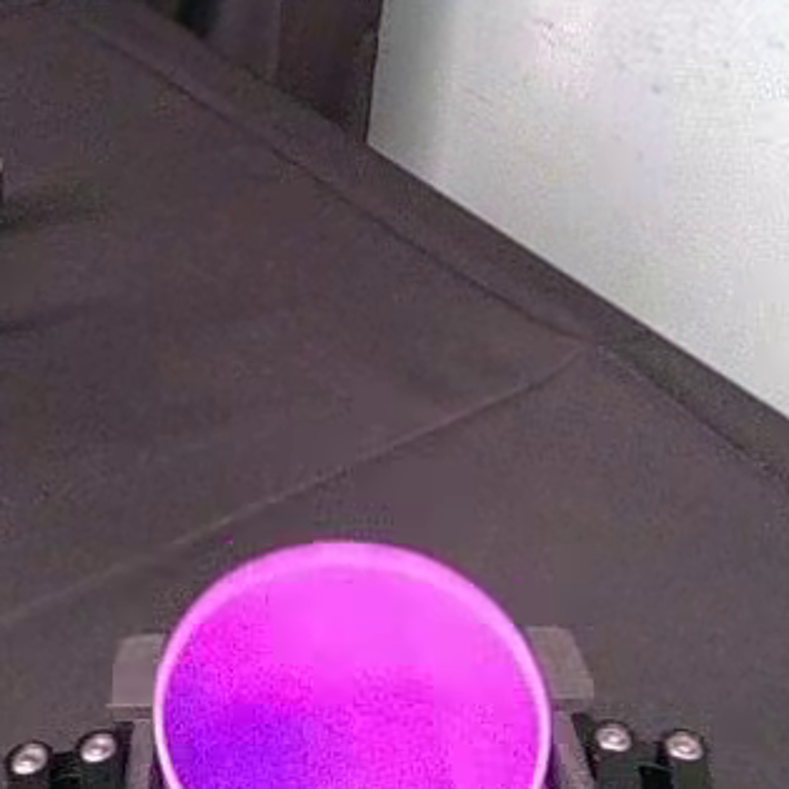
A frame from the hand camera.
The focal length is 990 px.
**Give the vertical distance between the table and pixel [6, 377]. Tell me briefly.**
Relative to the table, the height of pixel [6, 377] is 0.0 cm.

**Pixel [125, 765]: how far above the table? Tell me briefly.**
Relative to the table, the height of pixel [125, 765] is 13.1 cm.

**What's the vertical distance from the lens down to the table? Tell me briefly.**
The lens's height over the table is 26.0 cm.

